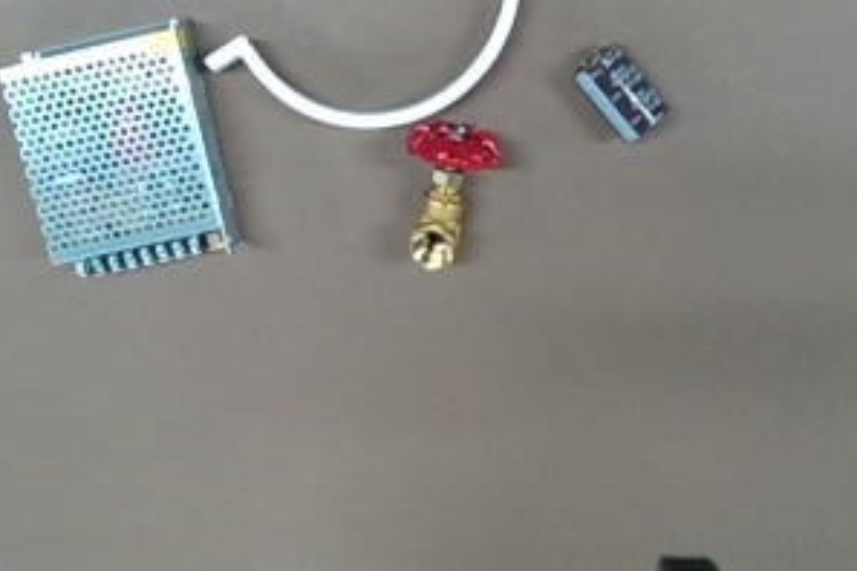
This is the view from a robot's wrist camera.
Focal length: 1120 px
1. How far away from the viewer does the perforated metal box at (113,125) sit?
59.1 cm.
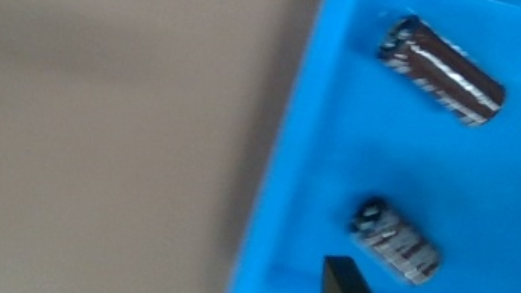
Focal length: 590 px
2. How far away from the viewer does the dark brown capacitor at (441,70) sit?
28.8 cm.
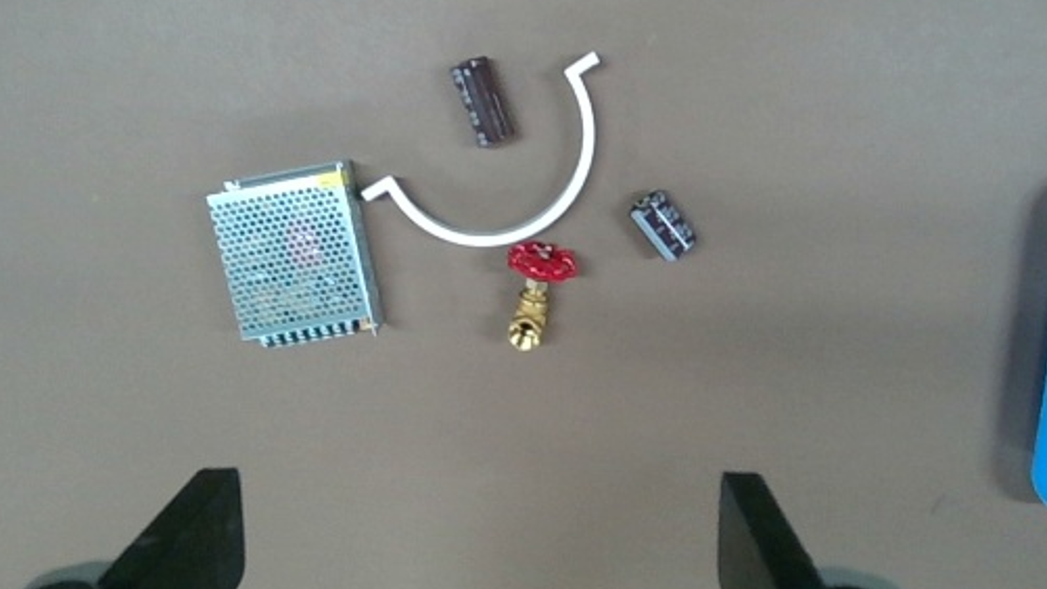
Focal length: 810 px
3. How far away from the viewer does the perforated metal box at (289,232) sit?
58.1 cm.
